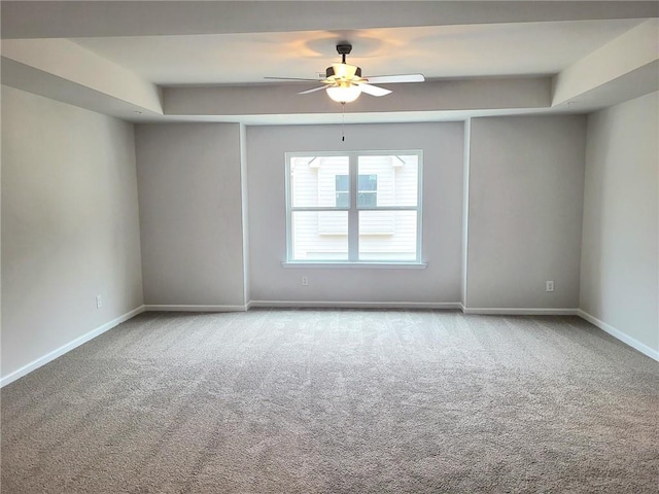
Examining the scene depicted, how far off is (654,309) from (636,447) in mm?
1813

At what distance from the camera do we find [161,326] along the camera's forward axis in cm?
487

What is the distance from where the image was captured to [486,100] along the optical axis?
4480 millimetres

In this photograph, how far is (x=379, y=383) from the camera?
3352 mm

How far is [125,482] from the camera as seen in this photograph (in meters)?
2.24

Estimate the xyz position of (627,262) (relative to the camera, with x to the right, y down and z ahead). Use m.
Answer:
(2.84, 0.15, 4.20)

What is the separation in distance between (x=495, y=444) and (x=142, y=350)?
315cm

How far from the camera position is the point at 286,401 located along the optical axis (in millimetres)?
3072

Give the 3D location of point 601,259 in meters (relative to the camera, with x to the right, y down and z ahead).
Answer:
(2.87, 0.14, 4.64)

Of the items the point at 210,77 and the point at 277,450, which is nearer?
the point at 277,450

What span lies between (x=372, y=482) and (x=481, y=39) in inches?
118

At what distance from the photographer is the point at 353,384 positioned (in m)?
3.34

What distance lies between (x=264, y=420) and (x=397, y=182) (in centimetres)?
357

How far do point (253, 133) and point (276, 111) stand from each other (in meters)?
0.90

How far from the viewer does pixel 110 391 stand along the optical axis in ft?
10.7

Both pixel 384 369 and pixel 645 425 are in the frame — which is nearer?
pixel 645 425

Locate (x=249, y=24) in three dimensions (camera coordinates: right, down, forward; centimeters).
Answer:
(-42, -117, 231)

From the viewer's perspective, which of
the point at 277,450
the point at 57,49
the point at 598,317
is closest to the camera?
the point at 277,450

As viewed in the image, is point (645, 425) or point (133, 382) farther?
point (133, 382)

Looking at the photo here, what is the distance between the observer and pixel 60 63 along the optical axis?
3.13 m

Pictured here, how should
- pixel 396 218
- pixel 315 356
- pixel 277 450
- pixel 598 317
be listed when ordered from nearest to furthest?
pixel 277 450, pixel 315 356, pixel 598 317, pixel 396 218

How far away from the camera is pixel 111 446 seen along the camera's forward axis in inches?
101

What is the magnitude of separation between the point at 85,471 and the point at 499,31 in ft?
12.1
